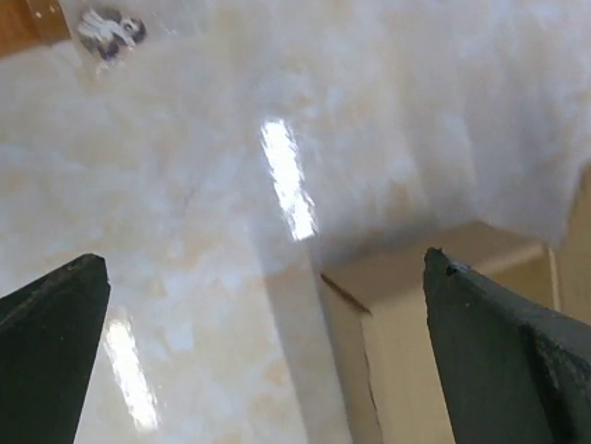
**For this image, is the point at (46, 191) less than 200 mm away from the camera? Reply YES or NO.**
NO

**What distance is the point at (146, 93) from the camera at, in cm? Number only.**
24.5

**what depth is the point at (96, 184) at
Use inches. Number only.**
9.6

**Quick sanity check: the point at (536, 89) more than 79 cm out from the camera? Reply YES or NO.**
NO

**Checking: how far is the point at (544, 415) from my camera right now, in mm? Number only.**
87

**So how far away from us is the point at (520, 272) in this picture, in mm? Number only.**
254

